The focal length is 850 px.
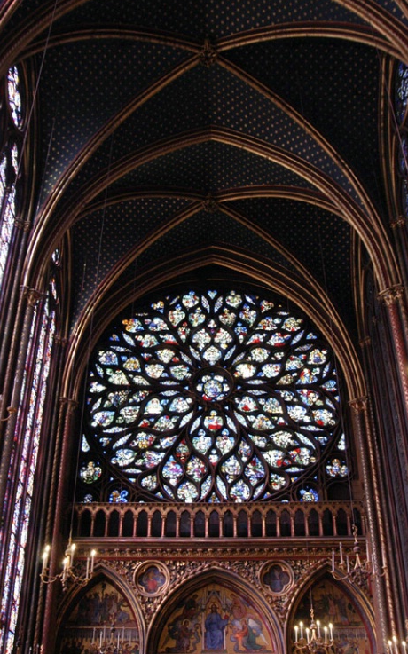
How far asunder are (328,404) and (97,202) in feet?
25.0

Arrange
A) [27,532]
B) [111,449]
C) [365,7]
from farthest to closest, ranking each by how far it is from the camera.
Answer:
[111,449] → [27,532] → [365,7]

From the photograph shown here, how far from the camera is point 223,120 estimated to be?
19.1 metres

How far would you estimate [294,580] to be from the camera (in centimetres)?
1852

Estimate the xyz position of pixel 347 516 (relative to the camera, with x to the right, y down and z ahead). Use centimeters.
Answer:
(324, 427, 1929)

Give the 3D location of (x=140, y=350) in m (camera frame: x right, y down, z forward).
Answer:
(-1.68, 0.63, 22.56)

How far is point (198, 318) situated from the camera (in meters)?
23.3

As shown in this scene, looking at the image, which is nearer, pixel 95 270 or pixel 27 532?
pixel 27 532

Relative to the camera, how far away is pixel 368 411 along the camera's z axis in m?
19.8

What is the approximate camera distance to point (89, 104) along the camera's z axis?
17.5 metres

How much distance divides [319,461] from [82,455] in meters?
5.72

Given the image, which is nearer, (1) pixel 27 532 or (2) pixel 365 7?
(2) pixel 365 7

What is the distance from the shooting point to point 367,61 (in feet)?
55.5

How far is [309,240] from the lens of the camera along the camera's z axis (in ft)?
70.2

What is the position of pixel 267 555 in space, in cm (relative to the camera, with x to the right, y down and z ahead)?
(140, 504, 1885)

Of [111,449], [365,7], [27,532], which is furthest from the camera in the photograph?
[111,449]

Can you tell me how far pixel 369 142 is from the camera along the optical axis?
17.7m

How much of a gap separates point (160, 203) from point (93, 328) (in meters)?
3.60

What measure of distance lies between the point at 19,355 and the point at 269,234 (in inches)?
335

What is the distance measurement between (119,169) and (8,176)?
10.6 feet

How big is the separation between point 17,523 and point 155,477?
439cm

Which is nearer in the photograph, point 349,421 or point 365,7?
point 365,7

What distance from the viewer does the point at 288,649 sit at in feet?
58.4
